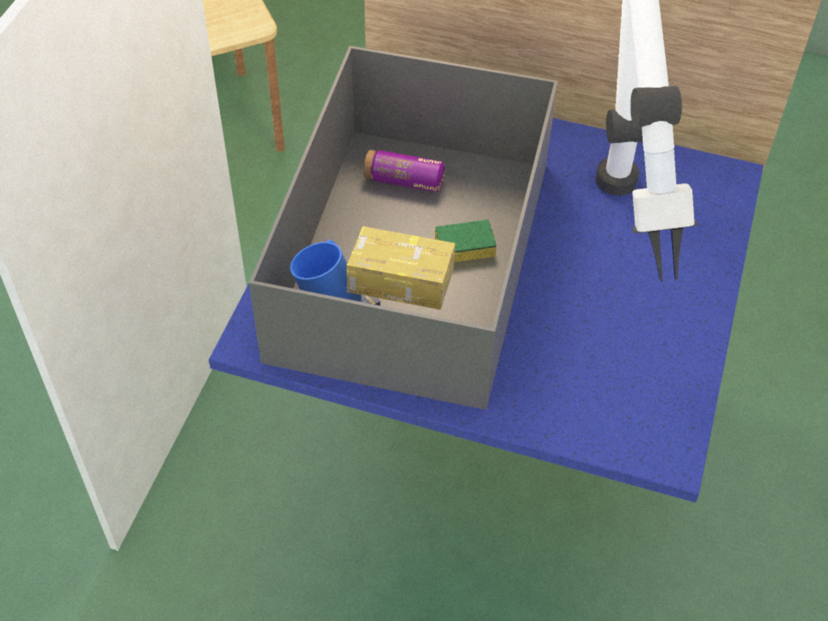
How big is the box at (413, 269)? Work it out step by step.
Physical size ≈ 16.8 cm
Endpoints: (350, 257), (451, 277)
Size in the image = sqrt((451 - 350)^2 + (277 - 257)^2) = 103 px
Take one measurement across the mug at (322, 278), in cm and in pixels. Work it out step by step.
Physical size ≈ 8.5 cm
Endpoints: (299, 289), (346, 268)
Size in the image = sqrt((346 - 299)^2 + (289 - 268)^2) = 51 px
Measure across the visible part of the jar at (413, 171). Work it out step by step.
Physical size ≈ 15.5 cm
Endpoints: (365, 163), (443, 177)
Size in the image = sqrt((443 - 365)^2 + (177 - 163)^2) = 79 px
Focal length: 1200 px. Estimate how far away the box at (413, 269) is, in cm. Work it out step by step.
Distance from the camera = focal length * physical size / size in the image = 1200 * 16.8 / 103 = 195.7 cm
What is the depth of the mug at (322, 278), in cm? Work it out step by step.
Distance from the camera = focal length * physical size / size in the image = 1200 * 8.5 / 51 = 200.0 cm
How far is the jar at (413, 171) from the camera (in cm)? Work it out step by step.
Distance from the camera = focal length * physical size / size in the image = 1200 * 15.5 / 79 = 235.4 cm
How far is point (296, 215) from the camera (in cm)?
211.2
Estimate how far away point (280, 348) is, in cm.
204.3
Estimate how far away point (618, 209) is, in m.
2.330
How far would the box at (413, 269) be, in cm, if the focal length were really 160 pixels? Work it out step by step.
Distance from the camera = focal length * physical size / size in the image = 160 * 16.8 / 103 = 26.1 cm
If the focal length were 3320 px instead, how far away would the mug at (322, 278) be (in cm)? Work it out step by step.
Distance from the camera = focal length * physical size / size in the image = 3320 * 8.5 / 51 = 553.3 cm
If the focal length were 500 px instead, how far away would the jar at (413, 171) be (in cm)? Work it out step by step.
Distance from the camera = focal length * physical size / size in the image = 500 * 15.5 / 79 = 98.1 cm
